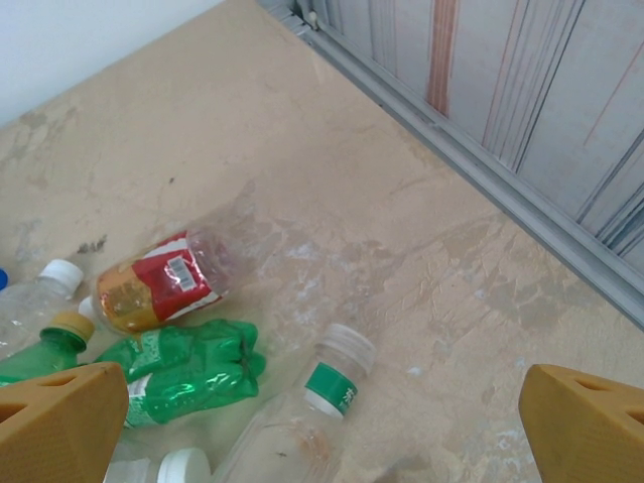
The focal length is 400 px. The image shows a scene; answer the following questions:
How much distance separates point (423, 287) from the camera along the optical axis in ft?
1.009

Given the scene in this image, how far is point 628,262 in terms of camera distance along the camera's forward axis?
1.062 ft

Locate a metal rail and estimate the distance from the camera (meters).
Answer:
(473, 172), 0.372 meters

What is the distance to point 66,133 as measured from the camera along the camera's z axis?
0.478m

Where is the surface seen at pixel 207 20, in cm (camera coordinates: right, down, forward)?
(-15.7, -30.2, 53.7)

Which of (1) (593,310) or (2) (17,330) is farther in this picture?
(2) (17,330)

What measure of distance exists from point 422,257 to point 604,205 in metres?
0.153

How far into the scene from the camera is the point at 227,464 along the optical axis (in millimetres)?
218

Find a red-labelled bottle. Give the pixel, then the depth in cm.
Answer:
(172, 282), 28.3 cm

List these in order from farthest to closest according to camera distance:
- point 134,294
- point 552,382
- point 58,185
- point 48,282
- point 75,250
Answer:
1. point 58,185
2. point 75,250
3. point 48,282
4. point 134,294
5. point 552,382

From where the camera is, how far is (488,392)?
266mm

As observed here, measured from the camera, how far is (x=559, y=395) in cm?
8.0

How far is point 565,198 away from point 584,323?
127mm

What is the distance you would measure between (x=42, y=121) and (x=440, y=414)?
1.841ft

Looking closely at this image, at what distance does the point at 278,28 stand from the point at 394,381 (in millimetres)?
441

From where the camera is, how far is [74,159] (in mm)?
453

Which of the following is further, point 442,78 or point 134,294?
point 442,78

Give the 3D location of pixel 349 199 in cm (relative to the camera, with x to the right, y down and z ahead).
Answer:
(2.4, -3.8, 35.9)

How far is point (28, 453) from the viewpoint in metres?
0.065
